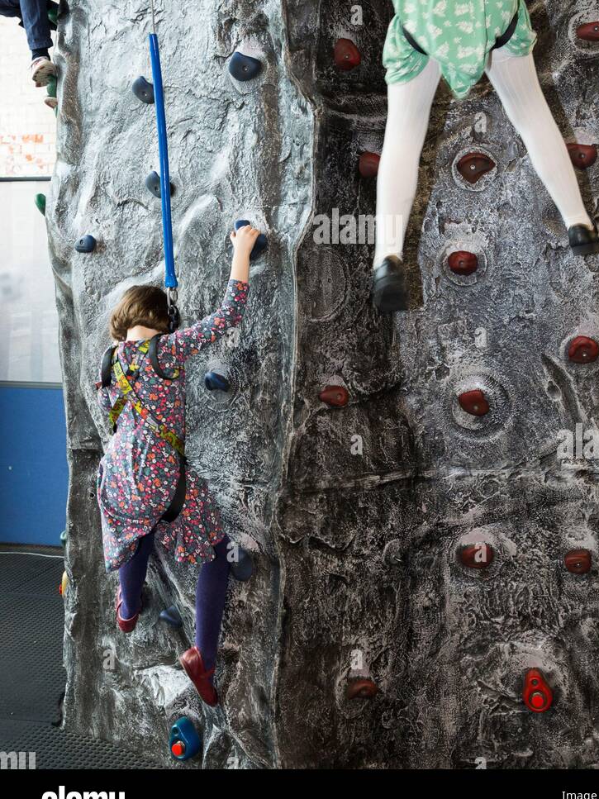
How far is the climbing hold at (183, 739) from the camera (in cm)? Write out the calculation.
Edge pixels: (184, 715), (184, 762)
Real size ≈ 18.9 cm
Size in pixels = 762 − 715 = 47 px
Focal length ≈ 930 px
Depth = focal length × real size ÷ size in pixels = 930 × 18.9 ÷ 47 = 374.0 cm
